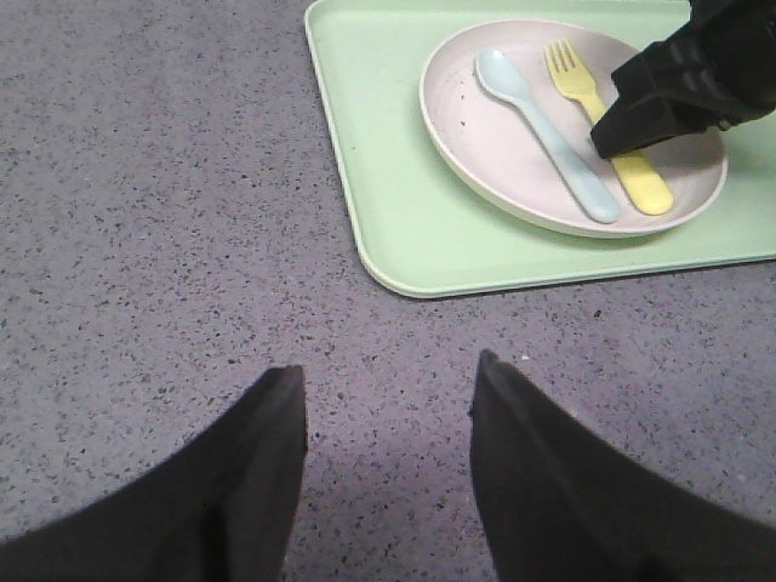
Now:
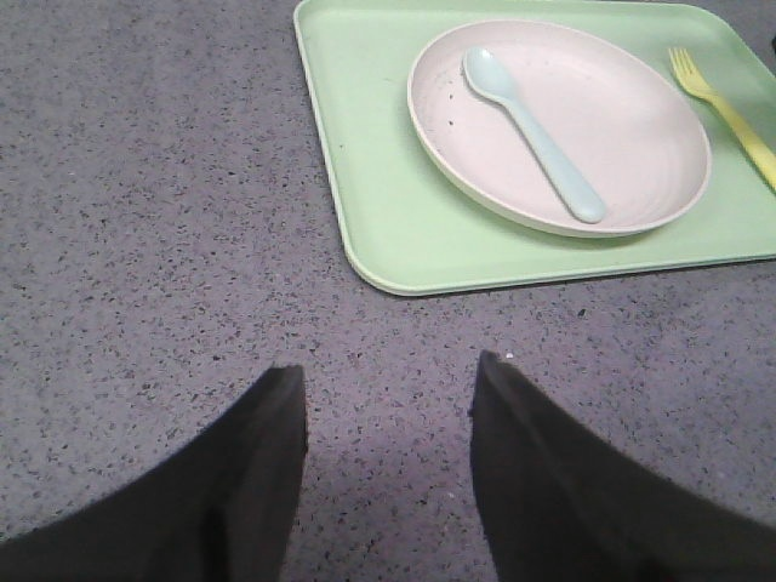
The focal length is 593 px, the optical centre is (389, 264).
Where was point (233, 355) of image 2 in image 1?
[248, 359]
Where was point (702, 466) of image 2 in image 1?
[722, 468]
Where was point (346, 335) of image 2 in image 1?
[360, 338]
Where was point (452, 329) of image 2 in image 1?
[467, 331]
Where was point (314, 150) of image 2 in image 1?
[326, 153]
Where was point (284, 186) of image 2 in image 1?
[297, 188]
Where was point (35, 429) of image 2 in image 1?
[53, 434]
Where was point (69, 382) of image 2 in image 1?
[86, 387]
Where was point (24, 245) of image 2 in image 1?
[40, 250]
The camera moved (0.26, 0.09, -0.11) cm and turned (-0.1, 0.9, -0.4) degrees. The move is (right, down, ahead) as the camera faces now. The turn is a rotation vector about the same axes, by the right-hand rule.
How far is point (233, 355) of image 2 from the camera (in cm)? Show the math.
Match in image 1: (248, 359)
Lens distortion: small
With the camera's turn undone = (248, 359) rotated by (0.1, -0.9, 0.4) degrees = (238, 357)
Shift in x = 238 - 233 = 5 px, too small to triangulate
Depth ~ 28.1 cm
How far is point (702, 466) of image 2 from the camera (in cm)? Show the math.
Match in image 1: (722, 468)
Lens distortion: small
With the camera's turn undone = (722, 468) rotated by (0.1, -0.9, 0.4) degrees = (708, 467)
Shift in x = 708 - 702 = 6 px, too small to triangulate
Depth ~ 28.8 cm
